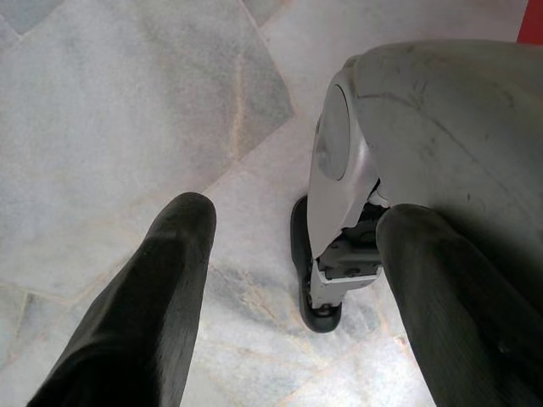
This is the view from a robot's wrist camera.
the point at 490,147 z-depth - 74 millimeters
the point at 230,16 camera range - 507 millimeters
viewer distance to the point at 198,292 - 84 millimeters
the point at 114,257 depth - 536 millimeters
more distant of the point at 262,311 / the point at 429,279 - The point at 262,311
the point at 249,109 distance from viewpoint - 518 millimeters
